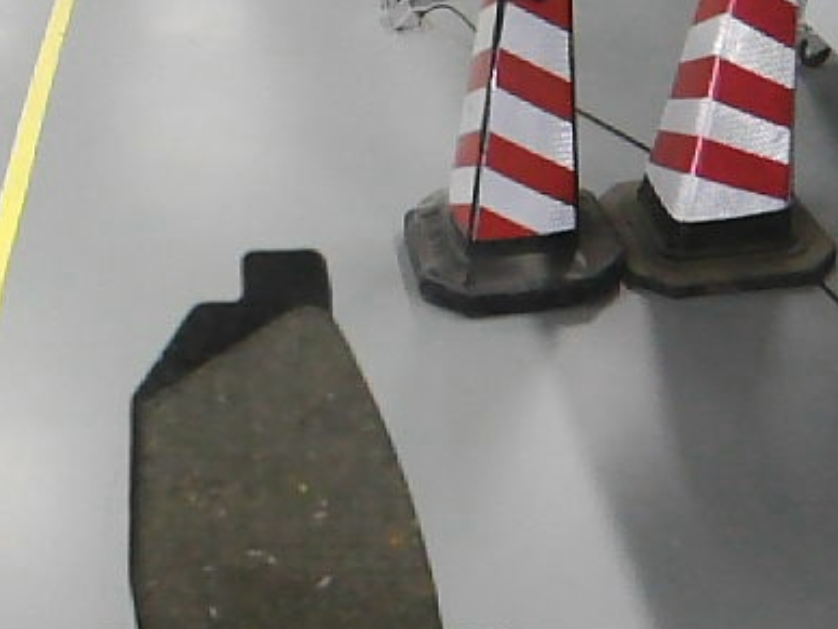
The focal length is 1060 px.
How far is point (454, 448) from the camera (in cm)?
163.4
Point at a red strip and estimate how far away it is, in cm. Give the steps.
Position in the image: (715, 161)
Endpoints: (654, 144), (789, 182)
Apparent size = sqrt((789 - 654)^2 + (182 - 144)^2) = 140 px
True size ≈ 23.7 cm
Distance from the camera = focal length * true size / apparent size = 1060 * 23.7 / 140 = 179.4 cm
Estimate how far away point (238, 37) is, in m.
2.875
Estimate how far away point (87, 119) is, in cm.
257.8
